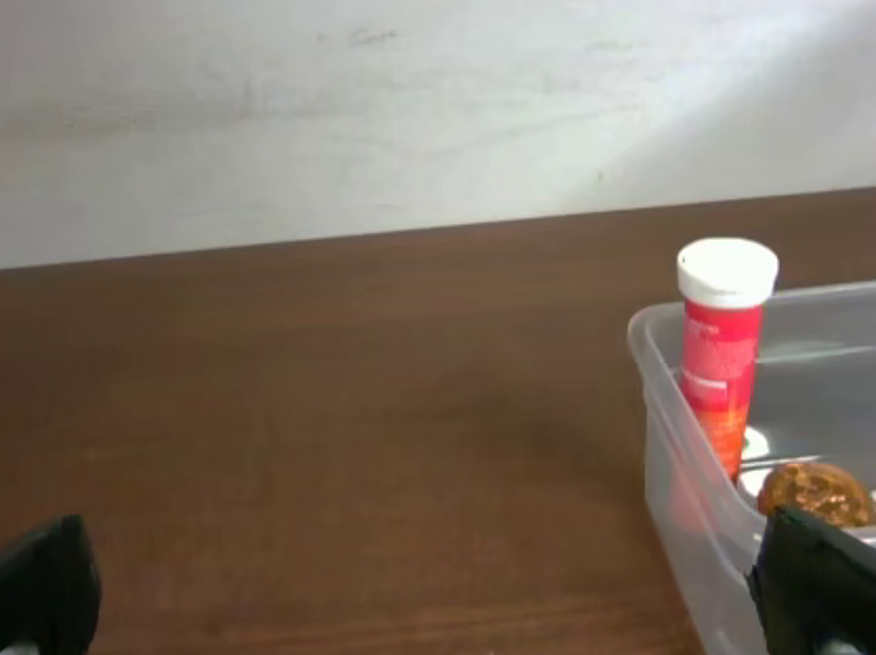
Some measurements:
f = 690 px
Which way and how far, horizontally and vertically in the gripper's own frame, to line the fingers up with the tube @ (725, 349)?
The gripper should go 11.0 cm right and 5.5 cm down.
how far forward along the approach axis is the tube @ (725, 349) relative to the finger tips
The tube @ (725, 349): 15.1 cm.
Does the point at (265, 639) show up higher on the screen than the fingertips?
No.
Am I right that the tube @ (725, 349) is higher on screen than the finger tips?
Yes.
